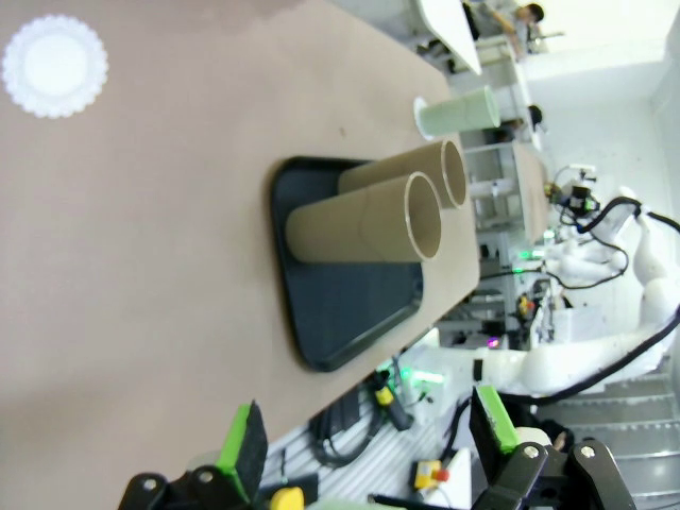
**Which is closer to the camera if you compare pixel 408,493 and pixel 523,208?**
pixel 408,493

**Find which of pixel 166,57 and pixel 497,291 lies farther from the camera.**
pixel 497,291

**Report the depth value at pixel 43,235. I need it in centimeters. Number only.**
22.5

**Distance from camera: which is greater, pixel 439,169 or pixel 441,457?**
pixel 441,457

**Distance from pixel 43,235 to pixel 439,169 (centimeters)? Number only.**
39.3

